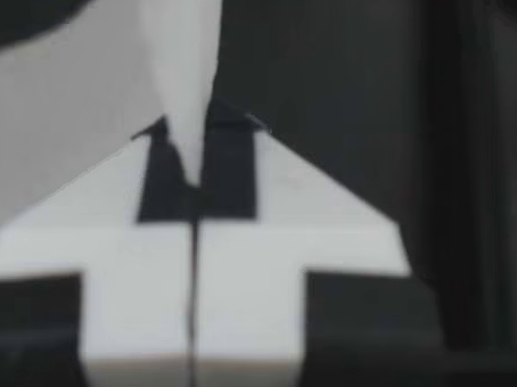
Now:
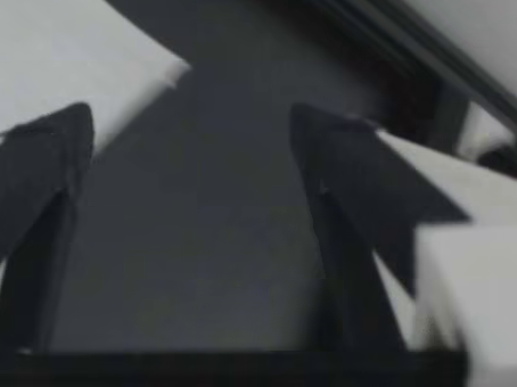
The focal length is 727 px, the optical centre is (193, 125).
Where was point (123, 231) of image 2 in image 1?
[248, 20]
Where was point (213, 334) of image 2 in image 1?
[334, 90]
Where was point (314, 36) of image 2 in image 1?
out of view
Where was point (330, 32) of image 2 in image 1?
out of view
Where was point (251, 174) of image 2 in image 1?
out of view
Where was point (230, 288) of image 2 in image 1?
[338, 62]
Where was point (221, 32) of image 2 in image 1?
out of view
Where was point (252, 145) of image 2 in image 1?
out of view
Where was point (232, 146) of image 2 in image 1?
out of view
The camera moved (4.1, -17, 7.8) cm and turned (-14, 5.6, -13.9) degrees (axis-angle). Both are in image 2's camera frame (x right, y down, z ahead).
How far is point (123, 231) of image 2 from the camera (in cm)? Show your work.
In image 1: (248, 20)
Lens distortion: small
Without the rotation = (248, 20) rotated by (14, -5.6, 13.9) degrees = (226, -160)
Parallax in y = -160 - 231 = -391 px
Pixels from centre = -160 - 125 = -285 px
Depth = (focal length × move down - pixels from centre × move ahead) / parallax = (727 × (-17) - (-285) × 7.8) / (-391) = (-12359 - (-2223)) / (-391) = -10136 / (-391) = 25.9 cm
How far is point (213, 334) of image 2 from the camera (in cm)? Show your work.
In image 1: (334, 90)
Lens distortion: small
Without the rotation = (334, 90) rotated by (14, -5.6, 13.9) degrees = (292, -62)
Parallax in y = -62 - 334 = -396 px
Pixels from centre = -62 - 125 = -187 px
Depth = (focal length × move down - pixels from centre × move ahead) / parallax = (727 × (-17) - (-187) × 7.8) / (-396) = (-12359 - (-1458.6)) / (-396) = -10900.4 / (-396) = 27.5 cm
